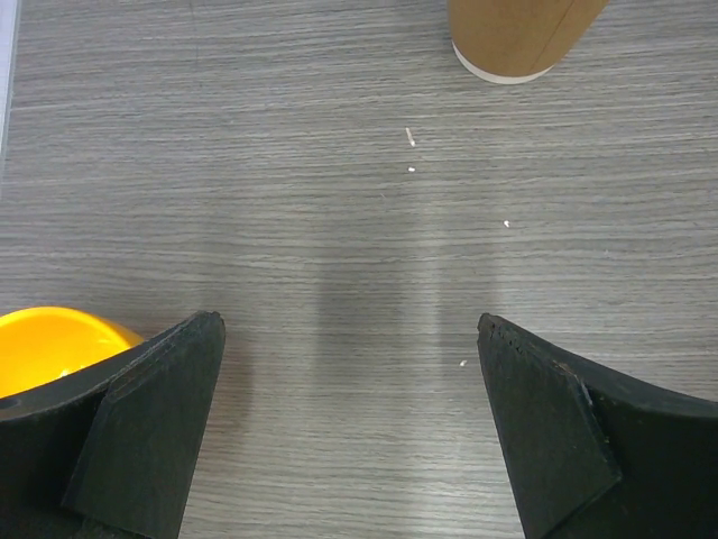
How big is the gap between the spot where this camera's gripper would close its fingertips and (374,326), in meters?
0.074

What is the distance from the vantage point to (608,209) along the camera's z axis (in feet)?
0.702

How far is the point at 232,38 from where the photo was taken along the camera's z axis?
25.2 cm

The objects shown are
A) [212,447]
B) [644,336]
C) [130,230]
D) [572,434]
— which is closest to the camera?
[572,434]

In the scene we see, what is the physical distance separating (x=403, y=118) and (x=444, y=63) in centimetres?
3.7

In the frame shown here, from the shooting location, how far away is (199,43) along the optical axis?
0.254m

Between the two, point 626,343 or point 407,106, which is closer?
point 626,343

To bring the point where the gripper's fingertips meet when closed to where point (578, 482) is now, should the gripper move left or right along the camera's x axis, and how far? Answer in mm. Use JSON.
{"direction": "right", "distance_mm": 46}

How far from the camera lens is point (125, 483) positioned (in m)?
0.087

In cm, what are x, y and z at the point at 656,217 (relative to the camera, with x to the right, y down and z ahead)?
(14.3, -2.6, 21.1)

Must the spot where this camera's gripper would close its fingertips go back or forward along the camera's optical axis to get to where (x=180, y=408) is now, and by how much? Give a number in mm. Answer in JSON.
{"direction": "back", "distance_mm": 36}

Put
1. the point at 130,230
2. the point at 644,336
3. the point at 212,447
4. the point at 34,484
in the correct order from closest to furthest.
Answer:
the point at 34,484
the point at 644,336
the point at 212,447
the point at 130,230

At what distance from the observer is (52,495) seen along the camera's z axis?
0.066 meters

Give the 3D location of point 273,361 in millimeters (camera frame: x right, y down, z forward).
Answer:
(-45, 46, 227)

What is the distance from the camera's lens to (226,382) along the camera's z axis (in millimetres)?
229

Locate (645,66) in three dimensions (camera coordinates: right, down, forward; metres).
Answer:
(0.144, -0.103, 0.220)

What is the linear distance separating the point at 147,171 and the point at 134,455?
0.199 meters

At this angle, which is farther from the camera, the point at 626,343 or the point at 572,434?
the point at 626,343

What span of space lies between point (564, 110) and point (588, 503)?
0.198 metres

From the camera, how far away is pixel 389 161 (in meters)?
0.231

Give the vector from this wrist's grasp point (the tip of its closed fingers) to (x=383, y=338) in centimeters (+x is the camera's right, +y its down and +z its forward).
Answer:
(1.5, 1.5, 7.2)

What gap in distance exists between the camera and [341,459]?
8.53 inches

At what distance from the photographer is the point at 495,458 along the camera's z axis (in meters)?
0.208

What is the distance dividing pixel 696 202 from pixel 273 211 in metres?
0.210

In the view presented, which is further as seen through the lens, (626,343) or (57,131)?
(57,131)

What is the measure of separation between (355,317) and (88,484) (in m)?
0.156

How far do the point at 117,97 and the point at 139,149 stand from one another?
37 mm
